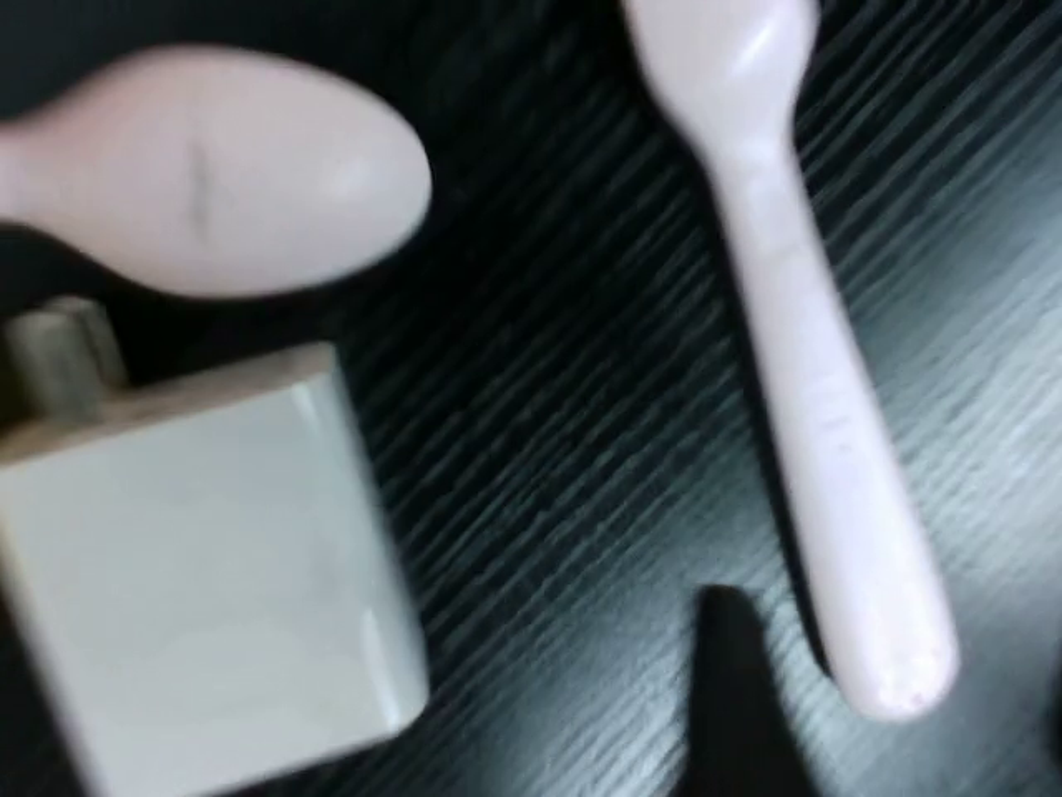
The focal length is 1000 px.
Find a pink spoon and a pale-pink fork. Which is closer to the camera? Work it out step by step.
Pink spoon: at (234, 166), depth ≈ 13.6 cm
Pale-pink fork: at (813, 367), depth ≈ 16.4 cm
Compare the depths: 13.6 < 16.4
Closer to the camera: pink spoon
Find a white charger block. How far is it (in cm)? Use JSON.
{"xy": [201, 567], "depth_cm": 13.0}
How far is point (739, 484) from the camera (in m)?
0.166
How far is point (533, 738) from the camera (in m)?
0.079
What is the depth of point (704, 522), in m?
0.167
